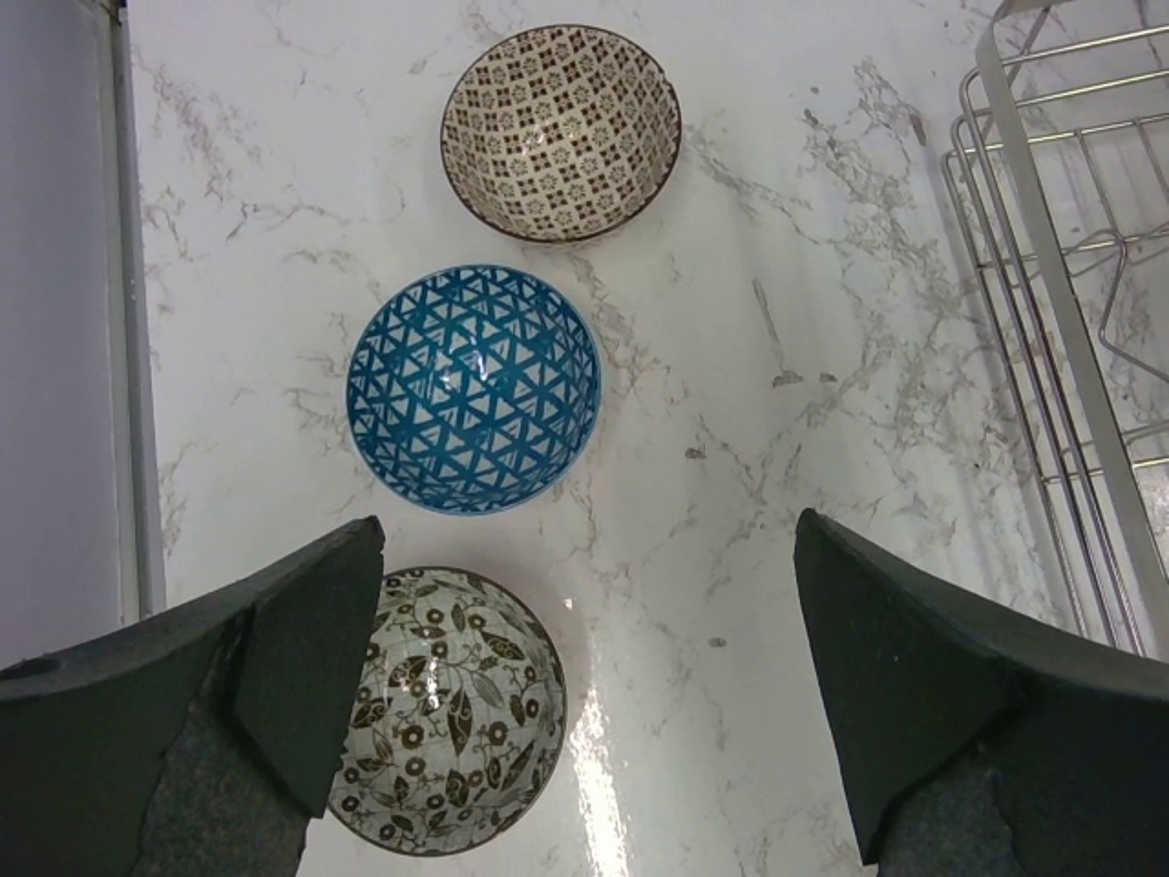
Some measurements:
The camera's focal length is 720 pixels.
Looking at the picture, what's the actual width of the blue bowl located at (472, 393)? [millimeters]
117 mm
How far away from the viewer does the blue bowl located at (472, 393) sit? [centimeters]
37.5 cm
